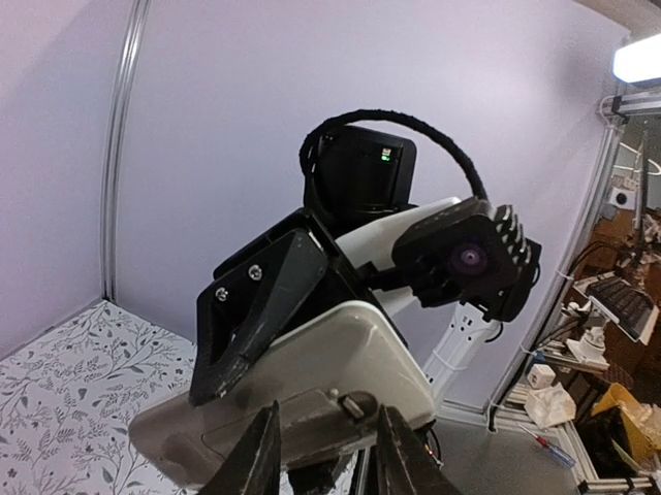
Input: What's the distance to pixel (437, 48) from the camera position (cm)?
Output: Pixel (437, 48) sits about 55.2 centimetres away.
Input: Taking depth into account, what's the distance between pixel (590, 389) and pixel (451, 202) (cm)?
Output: Estimated: 178.2 centimetres.
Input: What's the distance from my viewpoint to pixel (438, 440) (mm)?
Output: The camera is 623 millimetres from pixel (438, 440).
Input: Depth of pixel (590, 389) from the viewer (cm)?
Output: The depth is 125.6 centimetres.
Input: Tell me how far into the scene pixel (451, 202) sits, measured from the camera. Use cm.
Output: Around 14.5 centimetres.
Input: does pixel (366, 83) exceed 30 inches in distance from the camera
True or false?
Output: False
